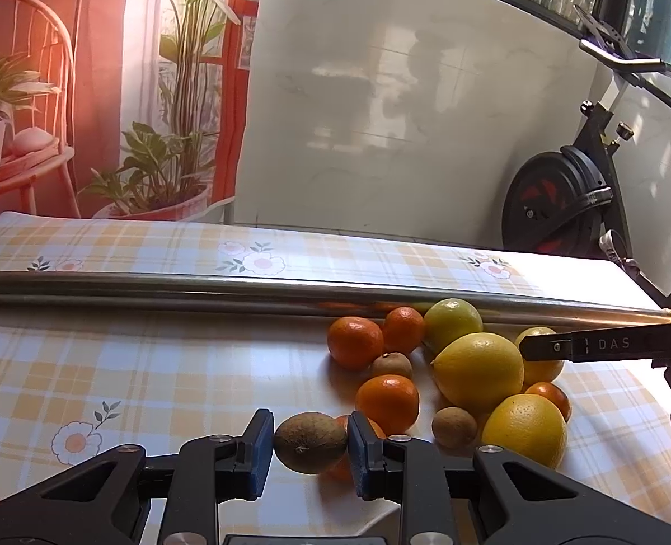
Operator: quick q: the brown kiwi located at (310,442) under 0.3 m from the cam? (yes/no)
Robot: yes
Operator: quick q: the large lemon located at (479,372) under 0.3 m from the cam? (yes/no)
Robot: yes
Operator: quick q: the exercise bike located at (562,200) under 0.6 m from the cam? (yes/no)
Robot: no
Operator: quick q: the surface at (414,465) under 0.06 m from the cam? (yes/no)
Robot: no
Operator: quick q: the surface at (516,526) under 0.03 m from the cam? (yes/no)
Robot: no
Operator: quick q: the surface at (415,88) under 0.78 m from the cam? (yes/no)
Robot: no
